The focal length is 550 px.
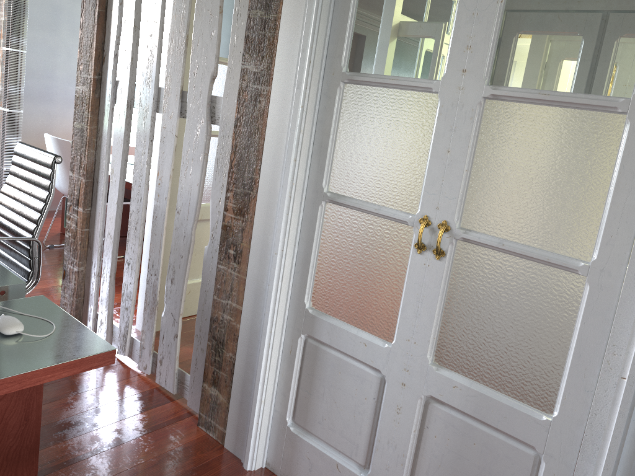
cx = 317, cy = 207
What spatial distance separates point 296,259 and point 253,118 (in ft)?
1.80

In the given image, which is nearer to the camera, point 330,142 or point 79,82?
point 330,142

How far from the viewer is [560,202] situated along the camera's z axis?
1429 mm

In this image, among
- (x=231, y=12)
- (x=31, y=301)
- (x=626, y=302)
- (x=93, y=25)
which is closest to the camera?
(x=626, y=302)

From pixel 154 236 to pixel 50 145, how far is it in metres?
2.05

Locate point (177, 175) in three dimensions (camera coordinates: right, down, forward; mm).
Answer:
(-782, -177, 3069)

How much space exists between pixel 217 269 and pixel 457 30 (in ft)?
4.23

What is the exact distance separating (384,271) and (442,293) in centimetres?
21

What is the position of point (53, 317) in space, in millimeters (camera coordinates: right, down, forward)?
(-731, 306, 1522)

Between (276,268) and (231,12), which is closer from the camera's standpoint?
(276,268)

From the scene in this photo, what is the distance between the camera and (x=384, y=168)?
1772mm

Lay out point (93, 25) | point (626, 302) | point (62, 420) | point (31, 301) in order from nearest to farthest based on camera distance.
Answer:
1. point (626, 302)
2. point (31, 301)
3. point (62, 420)
4. point (93, 25)

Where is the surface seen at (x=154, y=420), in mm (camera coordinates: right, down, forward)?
(-701, 915, 2354)

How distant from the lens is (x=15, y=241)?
2.55 meters

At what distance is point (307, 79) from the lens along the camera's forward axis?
1.87m

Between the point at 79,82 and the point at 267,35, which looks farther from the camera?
the point at 79,82

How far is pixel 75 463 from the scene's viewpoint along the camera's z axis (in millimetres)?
2025

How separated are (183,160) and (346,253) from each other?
95cm

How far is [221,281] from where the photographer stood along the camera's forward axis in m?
2.22

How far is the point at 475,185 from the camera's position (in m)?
1.58

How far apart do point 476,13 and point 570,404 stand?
108 centimetres

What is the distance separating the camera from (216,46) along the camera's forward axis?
2248 millimetres

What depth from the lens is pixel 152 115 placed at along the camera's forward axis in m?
2.56
